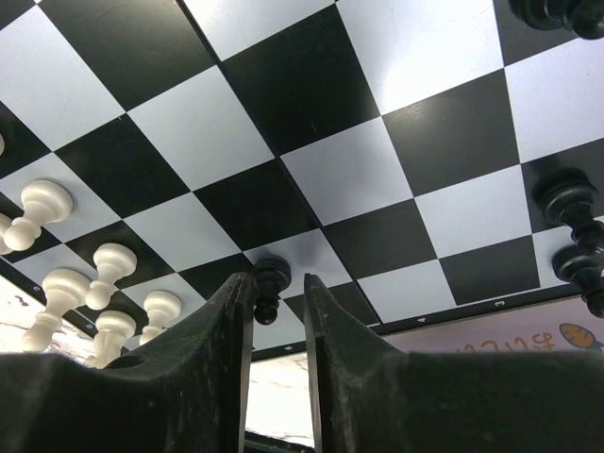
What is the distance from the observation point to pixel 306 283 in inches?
5.22

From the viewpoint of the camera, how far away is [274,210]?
0.455ft

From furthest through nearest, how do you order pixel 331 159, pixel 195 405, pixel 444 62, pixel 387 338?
1. pixel 387 338
2. pixel 331 159
3. pixel 444 62
4. pixel 195 405

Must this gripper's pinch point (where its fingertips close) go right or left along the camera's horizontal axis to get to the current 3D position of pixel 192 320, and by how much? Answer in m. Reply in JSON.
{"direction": "left", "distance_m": 0.017}

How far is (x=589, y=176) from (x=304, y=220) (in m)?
0.087

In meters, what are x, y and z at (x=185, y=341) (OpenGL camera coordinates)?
(-0.024, -0.023, -0.083)

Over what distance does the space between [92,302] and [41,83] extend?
73 millimetres

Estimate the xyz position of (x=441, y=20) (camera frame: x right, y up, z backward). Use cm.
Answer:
(3.2, 4.8, -9.5)

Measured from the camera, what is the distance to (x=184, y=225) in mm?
146

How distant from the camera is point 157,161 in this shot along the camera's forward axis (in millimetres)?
127

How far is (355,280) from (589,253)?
7.7 cm

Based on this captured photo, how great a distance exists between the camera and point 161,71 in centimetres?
10.7

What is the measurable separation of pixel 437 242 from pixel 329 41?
79mm

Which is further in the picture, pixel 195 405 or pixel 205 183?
pixel 205 183

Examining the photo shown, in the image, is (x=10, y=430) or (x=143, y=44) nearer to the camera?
(x=10, y=430)

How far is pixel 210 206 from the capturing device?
139 mm

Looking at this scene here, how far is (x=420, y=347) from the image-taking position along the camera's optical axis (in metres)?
0.194

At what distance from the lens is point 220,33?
10.0cm

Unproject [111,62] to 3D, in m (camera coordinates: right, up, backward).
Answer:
(-0.050, 0.043, -0.106)

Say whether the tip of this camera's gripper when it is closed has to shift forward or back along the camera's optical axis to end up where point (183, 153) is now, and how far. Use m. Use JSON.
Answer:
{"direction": "back", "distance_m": 0.024}

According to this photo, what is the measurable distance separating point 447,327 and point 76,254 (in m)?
0.166

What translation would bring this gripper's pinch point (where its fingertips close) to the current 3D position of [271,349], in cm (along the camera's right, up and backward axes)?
(-0.6, -4.1, -5.3)

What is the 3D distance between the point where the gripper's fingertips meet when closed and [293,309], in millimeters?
33

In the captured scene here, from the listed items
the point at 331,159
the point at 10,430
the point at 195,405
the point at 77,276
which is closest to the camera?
the point at 10,430

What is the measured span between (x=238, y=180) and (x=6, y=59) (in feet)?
0.230

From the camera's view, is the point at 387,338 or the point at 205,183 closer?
the point at 205,183

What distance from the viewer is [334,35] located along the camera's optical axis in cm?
9.9
